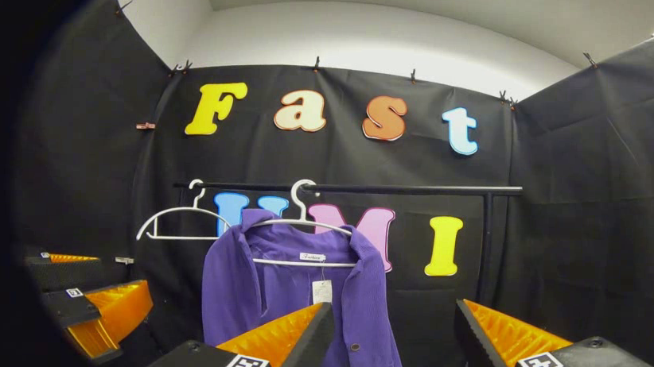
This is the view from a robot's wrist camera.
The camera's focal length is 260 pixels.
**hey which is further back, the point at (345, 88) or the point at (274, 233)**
the point at (345, 88)

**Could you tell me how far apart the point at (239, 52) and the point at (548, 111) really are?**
approximately 190.9 cm

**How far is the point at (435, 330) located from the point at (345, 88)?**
approximately 139.5 cm

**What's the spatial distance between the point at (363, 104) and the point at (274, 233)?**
approximately 85.4 cm

